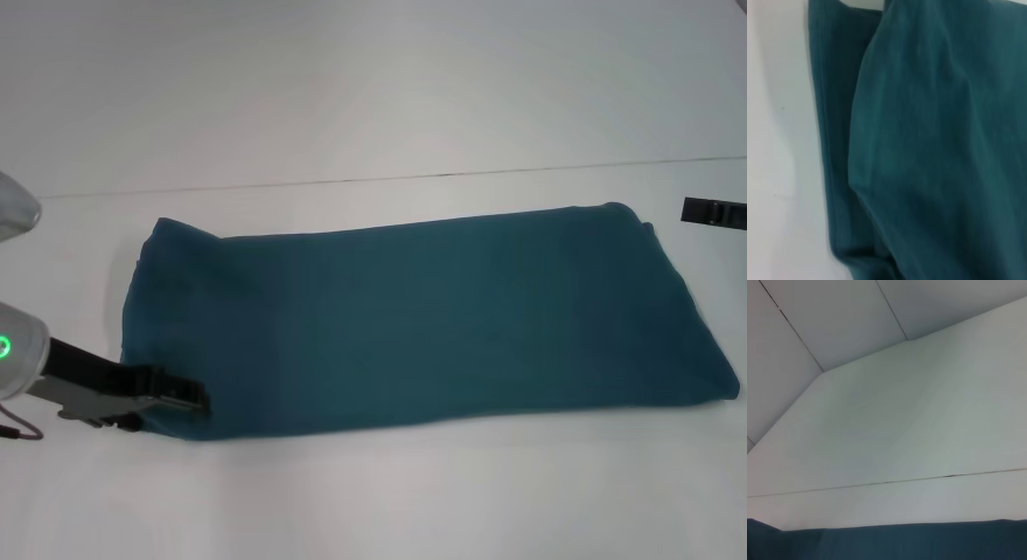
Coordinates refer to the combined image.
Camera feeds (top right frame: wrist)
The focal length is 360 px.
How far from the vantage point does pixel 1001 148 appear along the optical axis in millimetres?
227

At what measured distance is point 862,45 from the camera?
0.226m

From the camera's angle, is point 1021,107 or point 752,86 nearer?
point 752,86

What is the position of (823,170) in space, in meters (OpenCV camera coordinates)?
(-0.034, 0.017, 0.198)

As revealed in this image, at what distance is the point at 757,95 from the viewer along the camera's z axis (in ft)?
0.642

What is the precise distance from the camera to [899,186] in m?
0.191

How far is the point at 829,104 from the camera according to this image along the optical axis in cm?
20.4

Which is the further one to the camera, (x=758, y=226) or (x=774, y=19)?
(x=774, y=19)

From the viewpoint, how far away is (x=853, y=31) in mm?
226

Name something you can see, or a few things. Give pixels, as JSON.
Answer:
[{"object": "blue shirt", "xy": [957, 147]}]

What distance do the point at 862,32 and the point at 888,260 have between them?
0.450 feet

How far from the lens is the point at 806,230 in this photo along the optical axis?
187mm

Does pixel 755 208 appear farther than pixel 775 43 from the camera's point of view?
No

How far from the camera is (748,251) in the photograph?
17.4 centimetres

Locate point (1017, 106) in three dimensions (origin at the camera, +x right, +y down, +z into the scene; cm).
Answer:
(8.7, -2.2, 24.4)

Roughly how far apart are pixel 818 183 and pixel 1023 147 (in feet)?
0.432

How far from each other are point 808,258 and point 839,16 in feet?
0.465

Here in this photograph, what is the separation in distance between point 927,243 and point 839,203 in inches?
2.01
